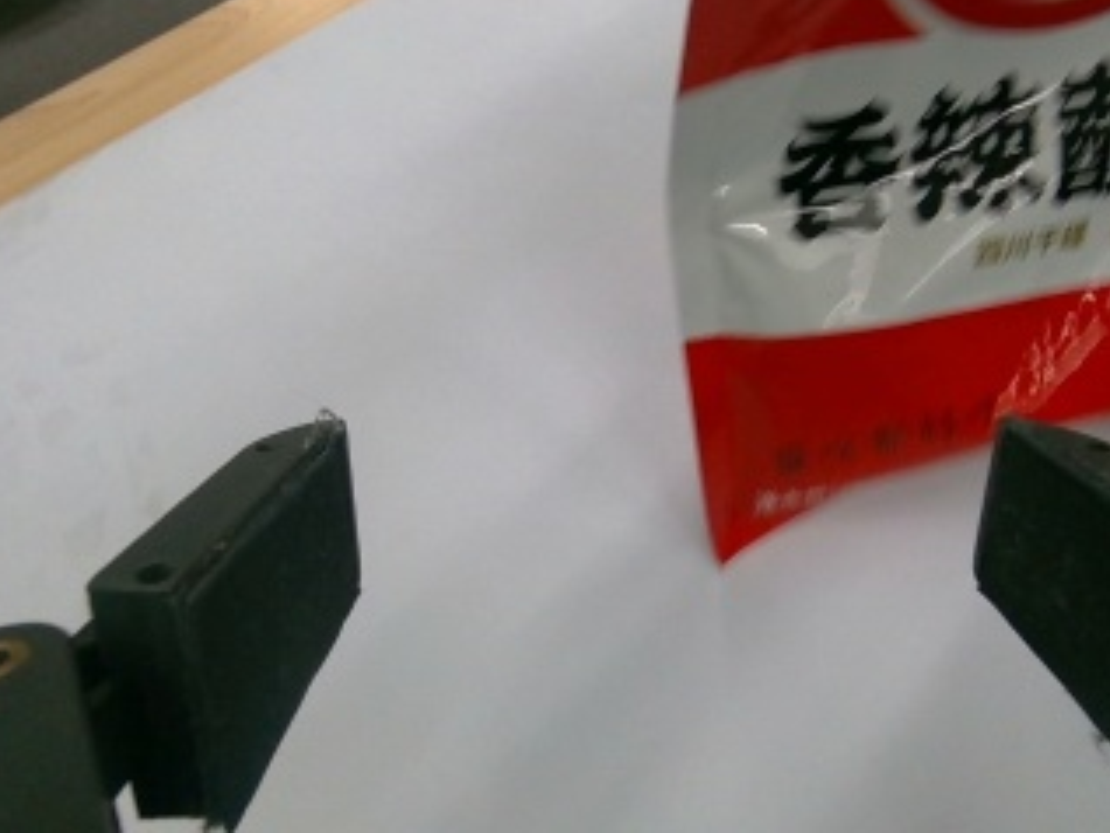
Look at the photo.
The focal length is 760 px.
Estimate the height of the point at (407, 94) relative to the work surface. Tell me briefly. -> Relative to the work surface, the height of the point at (407, 94) is 0.0 in.
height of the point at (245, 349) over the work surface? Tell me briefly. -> The point at (245, 349) is 0.0 in above the work surface.
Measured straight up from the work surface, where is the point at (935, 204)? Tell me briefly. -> The point at (935, 204) is 3.2 in above the work surface.
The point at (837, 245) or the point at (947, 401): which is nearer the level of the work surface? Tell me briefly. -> Of the point at (837, 245) and the point at (947, 401), the point at (947, 401) is lower.
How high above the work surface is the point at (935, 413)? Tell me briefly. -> The point at (935, 413) is 1.5 in above the work surface.
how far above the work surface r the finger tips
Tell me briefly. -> To bring its tips level with the work surface, the hand must descend 3.9 in.
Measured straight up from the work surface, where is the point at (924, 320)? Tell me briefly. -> The point at (924, 320) is 2.3 in above the work surface.
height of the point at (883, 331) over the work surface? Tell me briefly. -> Measured up from the work surface, the point at (883, 331) is at 2.3 in.
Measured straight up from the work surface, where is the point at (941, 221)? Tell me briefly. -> Measured up from the work surface, the point at (941, 221) is at 3.1 in.
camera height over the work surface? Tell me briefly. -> The lens's height over the work surface is 8.0 in.
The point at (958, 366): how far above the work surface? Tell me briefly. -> Relative to the work surface, the height of the point at (958, 366) is 1.9 in.
